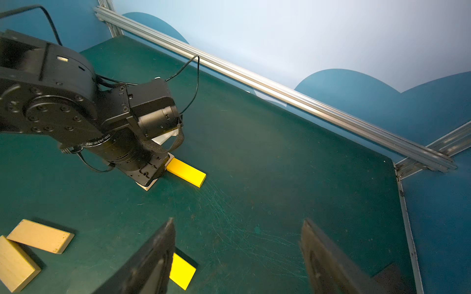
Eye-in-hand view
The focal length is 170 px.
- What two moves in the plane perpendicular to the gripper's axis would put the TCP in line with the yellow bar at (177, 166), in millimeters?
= left: 144 and down: 145
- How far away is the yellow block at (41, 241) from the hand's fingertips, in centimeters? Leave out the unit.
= 40.5
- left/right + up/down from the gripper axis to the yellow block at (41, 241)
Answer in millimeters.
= left: 339 and down: 187
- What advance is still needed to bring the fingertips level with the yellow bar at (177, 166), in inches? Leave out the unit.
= 10.8
